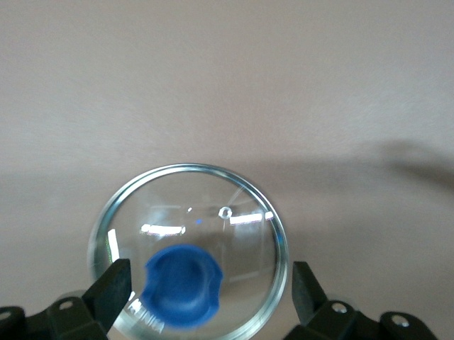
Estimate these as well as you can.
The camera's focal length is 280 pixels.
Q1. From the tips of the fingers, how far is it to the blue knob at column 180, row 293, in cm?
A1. 4.3

